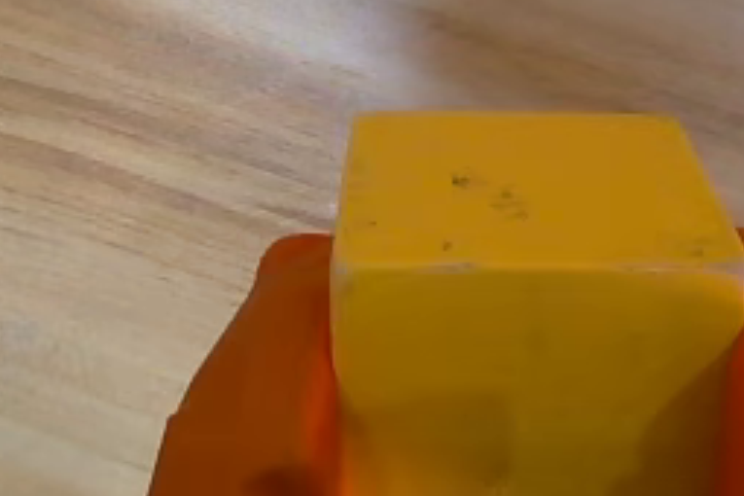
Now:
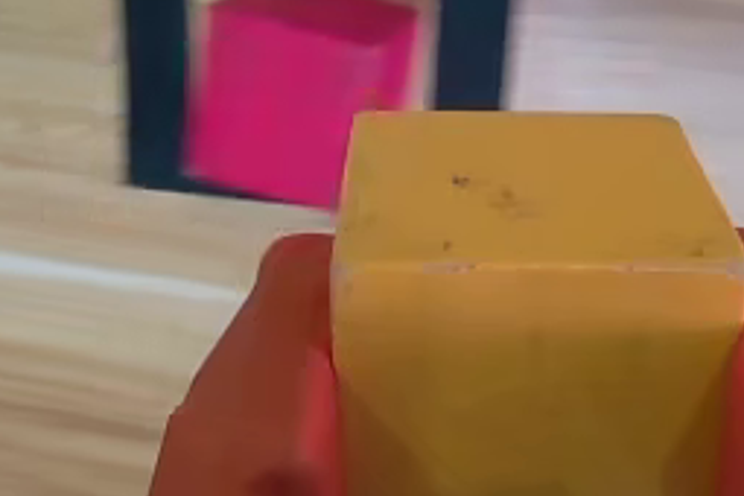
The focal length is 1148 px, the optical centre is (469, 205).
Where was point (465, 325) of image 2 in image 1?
moved
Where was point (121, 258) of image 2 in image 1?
out of view
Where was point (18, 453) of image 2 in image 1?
out of view
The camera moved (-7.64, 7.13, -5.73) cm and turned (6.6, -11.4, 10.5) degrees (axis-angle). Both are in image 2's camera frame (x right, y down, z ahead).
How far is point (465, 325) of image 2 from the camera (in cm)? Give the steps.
In image 1: it moved, so can't triangulate
Depth by eye ~ 11.8 cm
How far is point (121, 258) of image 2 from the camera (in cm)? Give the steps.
In image 1: out of view, so can't triangulate
Depth by eye ~ 31.9 cm
